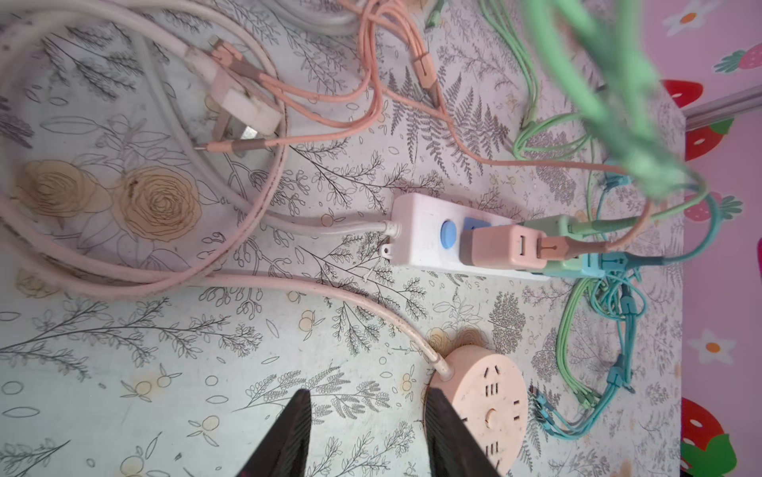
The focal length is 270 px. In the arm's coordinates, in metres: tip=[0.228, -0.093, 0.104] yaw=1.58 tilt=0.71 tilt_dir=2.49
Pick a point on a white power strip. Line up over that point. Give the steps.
White power strip: pixel (425, 243)
Going straight down, the gripper lands at: (298, 342)
Error right in the image ~ 0.083 m
Error up in the image ~ 0.063 m
Image right, in the arm's axes = (cos(yaw), sin(yaw)) = (cos(1.58), sin(1.58)) = (-0.009, 1.000)
Image up, in the arm's axes = (-sin(yaw), cos(yaw)) = (-1.000, -0.009)
Move = error right * image right + error up * image up = 0.083 * (-0.009, 1.000) + 0.063 * (-1.000, -0.009) = (-0.064, 0.082) m
Goal = tip + move = (0.228, -0.093) + (-0.064, 0.082) = (0.164, -0.011) m
Length of the move = sqrt((-0.064)**2 + 0.082**2) = 0.104 m
Lined up already (within 0.02 m)? 0.104 >= 0.02, so no
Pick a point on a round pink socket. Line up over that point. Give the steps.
Round pink socket: pixel (482, 408)
Going straight down, the gripper lands at: (298, 342)
Error right in the image ~ 0.144 m
Error up in the image ~ -0.060 m
Image right, in the arm's axes = (cos(yaw), sin(yaw)) = (cos(1.58), sin(1.58)) = (-0.009, 1.000)
Image up, in the arm's axes = (-sin(yaw), cos(yaw)) = (-1.000, -0.009)
Move = error right * image right + error up * image up = 0.144 * (-0.009, 1.000) + (-0.060) * (-1.000, -0.009) = (0.059, 0.145) m
Goal = tip + move = (0.228, -0.093) + (0.059, 0.145) = (0.287, 0.052) m
Length of the move = sqrt(0.059**2 + 0.145**2) = 0.157 m
Lined up already (within 0.02 m)? 0.157 >= 0.02, so no
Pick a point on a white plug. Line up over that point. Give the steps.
White plug: pixel (243, 107)
Going straight down, the gripper lands at: (298, 342)
Error right in the image ~ -0.040 m
Error up in the image ~ 0.123 m
Image right, in the arm's axes = (cos(yaw), sin(yaw)) = (cos(1.58), sin(1.58)) = (-0.009, 1.000)
Image up, in the arm's axes = (-sin(yaw), cos(yaw)) = (-1.000, -0.009)
Move = error right * image right + error up * image up = -0.040 * (-0.009, 1.000) + 0.123 * (-1.000, -0.009) = (-0.123, -0.041) m
Goal = tip + move = (0.228, -0.093) + (-0.123, -0.041) = (0.105, -0.134) m
Length of the move = sqrt((-0.123)**2 + (-0.041)**2) = 0.130 m
Lined up already (within 0.02 m)? 0.130 >= 0.02, so no
